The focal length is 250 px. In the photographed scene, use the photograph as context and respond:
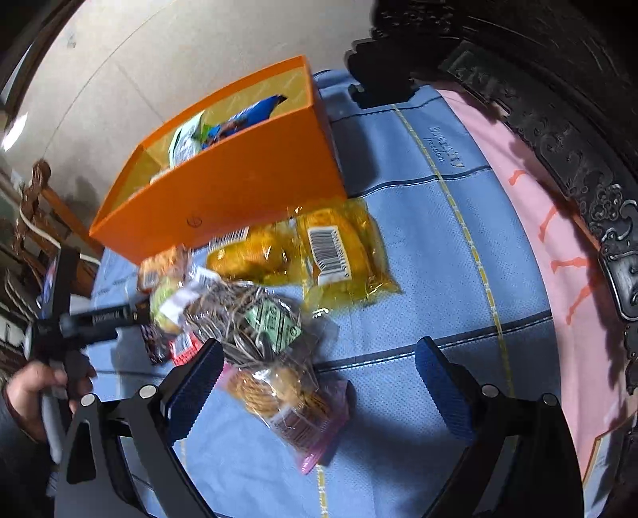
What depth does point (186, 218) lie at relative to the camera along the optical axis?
0.776ft

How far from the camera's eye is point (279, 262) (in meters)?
0.22

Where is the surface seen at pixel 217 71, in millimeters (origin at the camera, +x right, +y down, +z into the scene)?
(-184, -363, 309)

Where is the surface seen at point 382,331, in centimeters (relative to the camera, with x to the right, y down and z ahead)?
(4.9, 4.8, 18.3)

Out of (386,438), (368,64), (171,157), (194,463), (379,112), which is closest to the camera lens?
(386,438)

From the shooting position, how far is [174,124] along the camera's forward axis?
12.38 inches

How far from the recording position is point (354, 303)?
0.20m

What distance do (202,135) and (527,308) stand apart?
1.159 ft

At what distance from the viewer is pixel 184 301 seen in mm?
195

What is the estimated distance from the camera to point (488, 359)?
0.475 feet

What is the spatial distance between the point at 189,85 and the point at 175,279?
1.265ft

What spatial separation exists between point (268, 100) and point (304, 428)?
0.29 meters

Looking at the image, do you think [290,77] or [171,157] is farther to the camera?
[290,77]

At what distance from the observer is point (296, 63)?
0.851 ft

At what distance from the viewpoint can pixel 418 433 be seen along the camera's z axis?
13.9 cm

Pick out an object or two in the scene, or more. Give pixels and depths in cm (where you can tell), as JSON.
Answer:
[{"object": "pink cloth", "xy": [558, 247]}, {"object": "orange box", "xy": [239, 191], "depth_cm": 21.6}, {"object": "yellow packet", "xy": [339, 255], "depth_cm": 18.3}]

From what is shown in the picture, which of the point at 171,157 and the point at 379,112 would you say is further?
the point at 379,112

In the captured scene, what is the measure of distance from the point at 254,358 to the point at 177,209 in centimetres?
17.5
